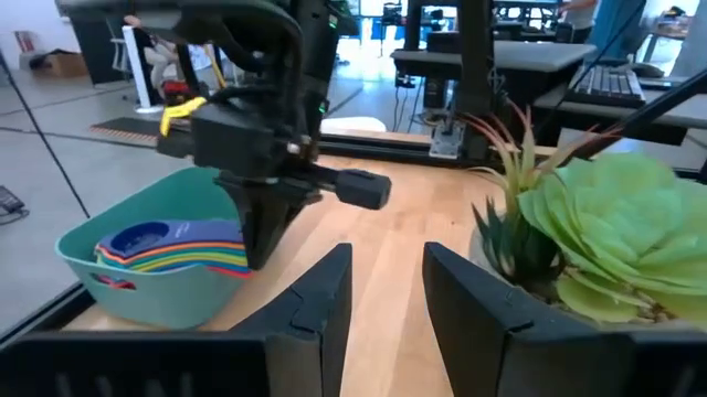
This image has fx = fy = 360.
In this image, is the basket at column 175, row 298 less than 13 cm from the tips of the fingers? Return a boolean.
False
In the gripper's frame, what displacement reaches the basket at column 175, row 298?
16.2 cm left / 12.1 cm down / 15.5 cm forward
